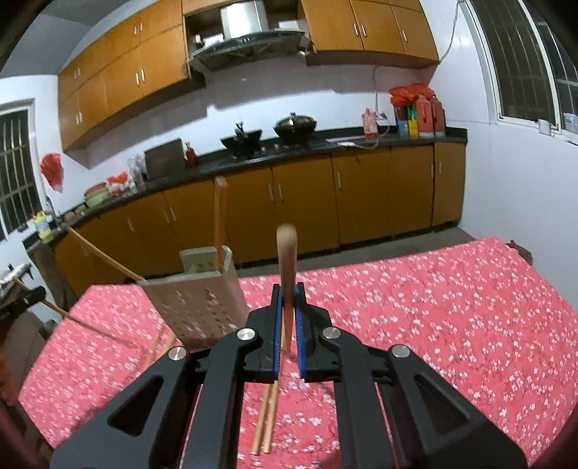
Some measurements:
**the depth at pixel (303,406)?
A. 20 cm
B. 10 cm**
A. 20 cm

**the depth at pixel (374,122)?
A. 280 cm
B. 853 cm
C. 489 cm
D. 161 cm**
D. 161 cm

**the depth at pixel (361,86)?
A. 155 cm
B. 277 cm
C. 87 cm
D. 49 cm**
A. 155 cm

